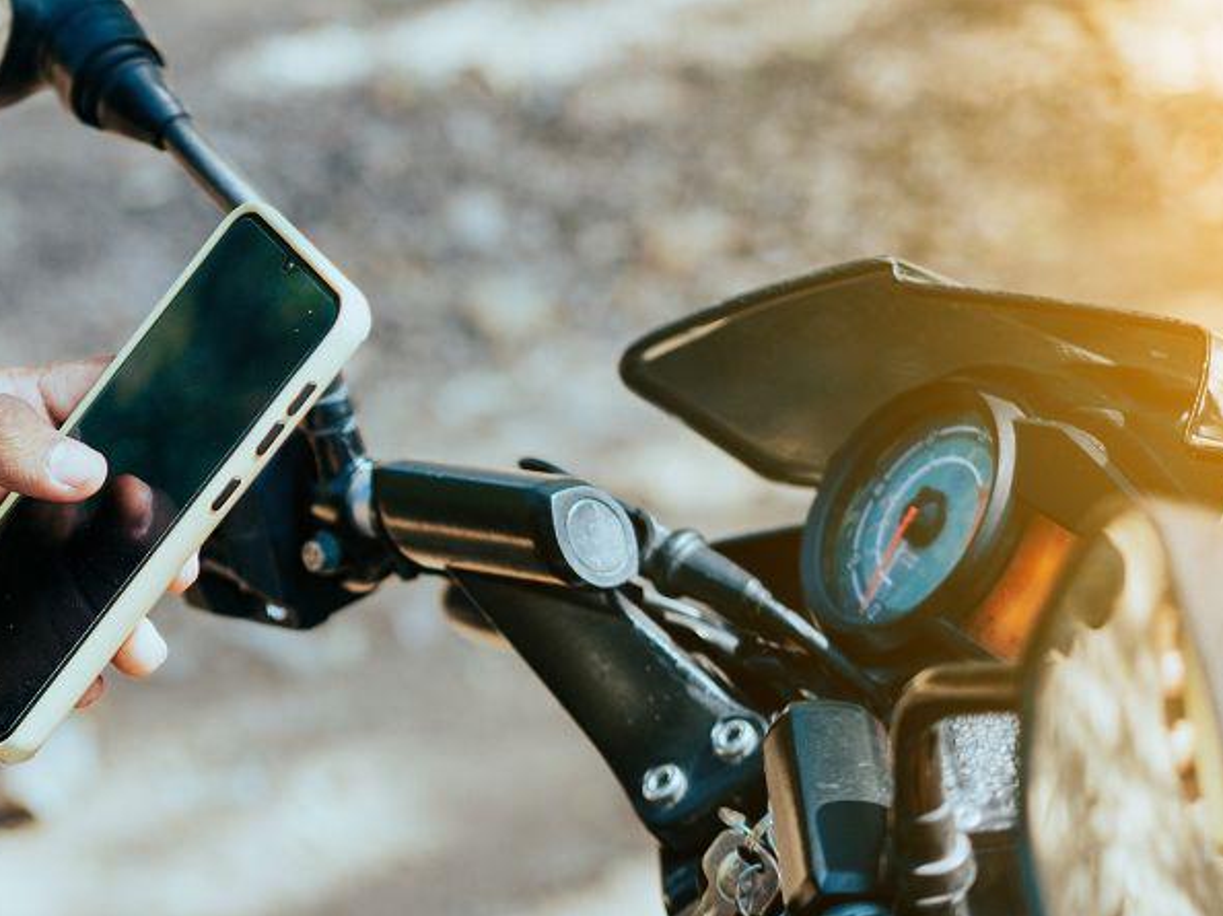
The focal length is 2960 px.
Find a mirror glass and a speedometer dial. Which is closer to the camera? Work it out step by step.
Mirror glass: at (1143, 847), depth ≈ 59.1 cm
Speedometer dial: at (909, 521), depth ≈ 77.4 cm
Comparison: 59.1 < 77.4
Closer: mirror glass
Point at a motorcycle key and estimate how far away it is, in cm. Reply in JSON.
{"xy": [713, 908], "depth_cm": 74.7}
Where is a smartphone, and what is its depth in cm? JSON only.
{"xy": [151, 484], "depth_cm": 80.9}
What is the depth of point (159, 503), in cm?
80.6
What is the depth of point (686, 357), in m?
0.859
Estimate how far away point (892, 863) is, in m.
0.714
